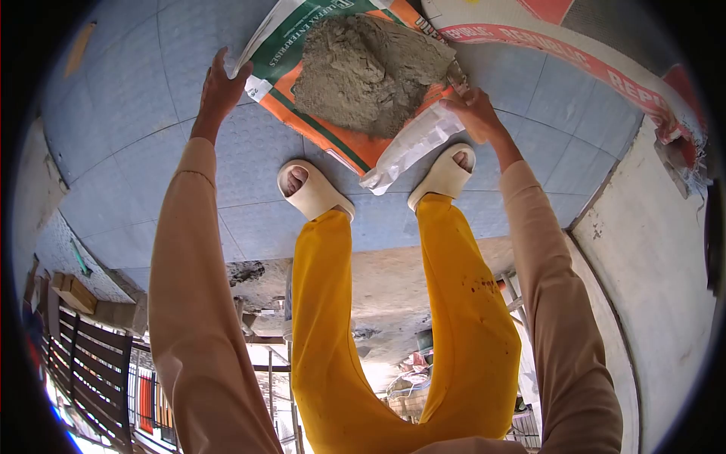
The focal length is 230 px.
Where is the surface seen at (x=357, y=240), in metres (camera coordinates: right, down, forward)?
(-0.034, 0.008, 0.831)

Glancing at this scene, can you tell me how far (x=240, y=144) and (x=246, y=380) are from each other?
1.574 feet

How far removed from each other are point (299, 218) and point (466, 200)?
561 millimetres

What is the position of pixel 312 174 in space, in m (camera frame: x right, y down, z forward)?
(-0.131, -0.151, 0.529)

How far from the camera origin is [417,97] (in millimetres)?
420

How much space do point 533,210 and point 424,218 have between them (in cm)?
33.6

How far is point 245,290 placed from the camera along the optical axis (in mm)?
1159

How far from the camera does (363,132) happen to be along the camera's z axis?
46.2cm

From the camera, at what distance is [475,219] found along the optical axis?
852mm

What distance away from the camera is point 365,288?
1.379 m

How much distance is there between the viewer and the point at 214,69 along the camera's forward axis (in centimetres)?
21.3

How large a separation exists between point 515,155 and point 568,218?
1219 mm

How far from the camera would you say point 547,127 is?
51.1 cm

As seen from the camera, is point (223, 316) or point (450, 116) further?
point (450, 116)

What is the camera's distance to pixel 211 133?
220mm

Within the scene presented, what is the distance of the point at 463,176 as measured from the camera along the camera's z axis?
0.564m

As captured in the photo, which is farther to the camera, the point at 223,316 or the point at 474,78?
the point at 474,78

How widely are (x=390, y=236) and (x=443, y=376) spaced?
52.9 centimetres

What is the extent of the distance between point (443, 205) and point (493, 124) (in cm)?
27.4

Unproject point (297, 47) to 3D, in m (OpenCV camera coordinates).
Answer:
(-0.123, -0.336, 0.294)
